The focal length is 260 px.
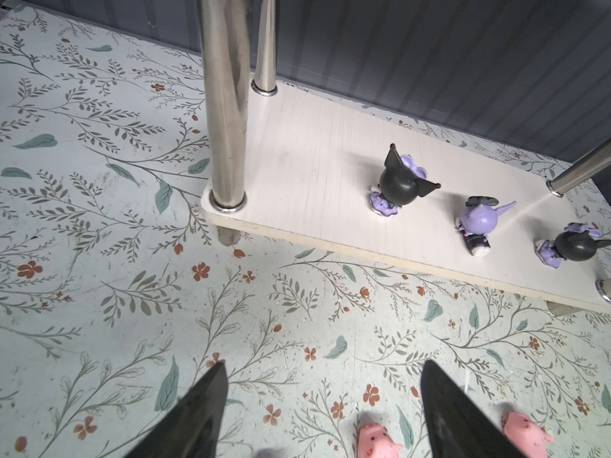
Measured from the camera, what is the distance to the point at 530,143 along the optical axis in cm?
57.3

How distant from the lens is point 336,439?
0.716 feet

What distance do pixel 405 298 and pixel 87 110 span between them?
42.2cm

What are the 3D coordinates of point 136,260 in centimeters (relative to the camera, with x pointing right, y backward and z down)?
(-15.5, -25.1, 2.7)

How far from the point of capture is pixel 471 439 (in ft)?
0.198

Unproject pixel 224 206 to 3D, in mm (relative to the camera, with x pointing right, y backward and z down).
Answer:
(-67, -221, -17)

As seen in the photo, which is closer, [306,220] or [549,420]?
[306,220]

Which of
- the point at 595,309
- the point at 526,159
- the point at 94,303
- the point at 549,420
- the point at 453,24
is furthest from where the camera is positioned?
the point at 526,159

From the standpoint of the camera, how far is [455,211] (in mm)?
293

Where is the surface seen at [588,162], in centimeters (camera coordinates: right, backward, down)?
(39.7, -33.1, -8.7)

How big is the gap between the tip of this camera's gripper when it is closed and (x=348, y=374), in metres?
0.174

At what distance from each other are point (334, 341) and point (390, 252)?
0.328 ft

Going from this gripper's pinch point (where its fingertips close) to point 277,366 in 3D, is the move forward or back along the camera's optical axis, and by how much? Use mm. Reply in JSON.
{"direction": "forward", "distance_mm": 140}

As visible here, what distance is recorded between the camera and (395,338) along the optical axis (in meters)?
0.272

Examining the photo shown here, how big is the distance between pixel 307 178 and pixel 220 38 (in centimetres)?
15.4

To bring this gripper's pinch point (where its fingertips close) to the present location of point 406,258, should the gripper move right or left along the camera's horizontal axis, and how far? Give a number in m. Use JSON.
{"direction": "right", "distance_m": 0.093}

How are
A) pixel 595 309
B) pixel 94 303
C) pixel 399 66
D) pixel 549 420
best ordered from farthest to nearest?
pixel 399 66
pixel 595 309
pixel 549 420
pixel 94 303

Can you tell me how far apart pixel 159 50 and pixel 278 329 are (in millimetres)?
412

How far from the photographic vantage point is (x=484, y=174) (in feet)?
1.135

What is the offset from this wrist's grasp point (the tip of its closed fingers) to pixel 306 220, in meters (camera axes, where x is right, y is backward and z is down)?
(-0.004, -0.143, -0.058)

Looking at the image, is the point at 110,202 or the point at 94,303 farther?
the point at 110,202

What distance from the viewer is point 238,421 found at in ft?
0.688

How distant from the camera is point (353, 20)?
40.0cm

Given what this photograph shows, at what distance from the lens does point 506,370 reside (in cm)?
28.5

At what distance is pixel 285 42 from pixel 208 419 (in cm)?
49.2

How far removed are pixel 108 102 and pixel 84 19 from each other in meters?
0.201

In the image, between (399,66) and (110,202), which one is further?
(399,66)
